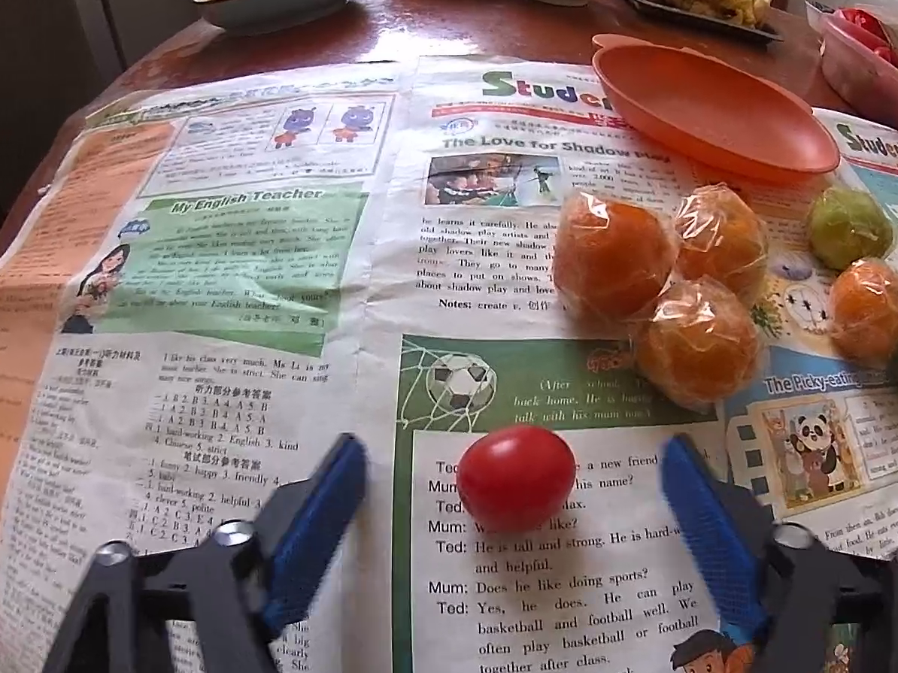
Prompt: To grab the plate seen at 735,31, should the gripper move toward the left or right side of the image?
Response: right

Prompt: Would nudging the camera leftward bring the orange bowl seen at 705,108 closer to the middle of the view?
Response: no

